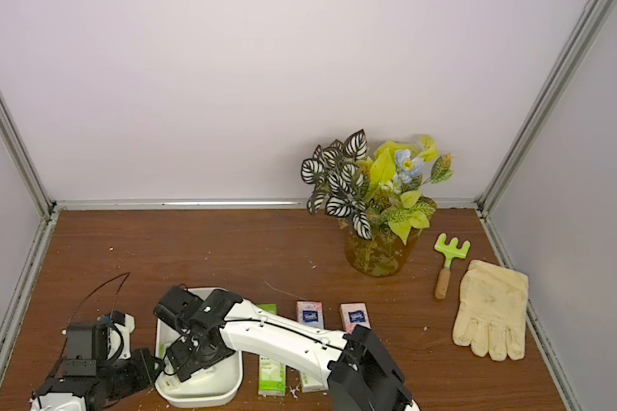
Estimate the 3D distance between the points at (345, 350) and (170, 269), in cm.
60.4
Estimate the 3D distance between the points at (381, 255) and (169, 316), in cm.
56.1
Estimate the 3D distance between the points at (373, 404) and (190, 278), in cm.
60.2
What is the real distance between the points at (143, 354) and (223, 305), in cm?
19.3
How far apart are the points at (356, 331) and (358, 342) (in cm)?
1.6
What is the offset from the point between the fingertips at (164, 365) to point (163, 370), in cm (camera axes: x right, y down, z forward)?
0.2, 0.4, -2.3
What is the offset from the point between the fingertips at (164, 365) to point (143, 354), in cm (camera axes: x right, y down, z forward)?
-1.9, -4.3, -9.5
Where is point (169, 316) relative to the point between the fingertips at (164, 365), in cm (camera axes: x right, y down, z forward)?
3.0, -11.3, -12.4
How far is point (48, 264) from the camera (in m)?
1.129
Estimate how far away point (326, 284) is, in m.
1.074
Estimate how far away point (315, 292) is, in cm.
106.0
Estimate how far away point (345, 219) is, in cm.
92.7
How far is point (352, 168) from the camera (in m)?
0.941
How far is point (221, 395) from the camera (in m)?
0.846
